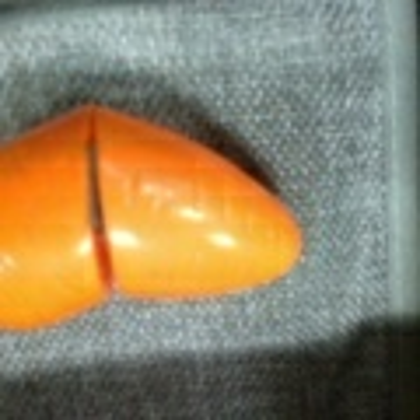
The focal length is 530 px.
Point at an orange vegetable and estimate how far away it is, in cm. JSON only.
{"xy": [61, 180], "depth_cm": 8.6}
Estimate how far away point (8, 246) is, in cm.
8.6
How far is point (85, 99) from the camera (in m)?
0.11
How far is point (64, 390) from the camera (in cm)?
12.9
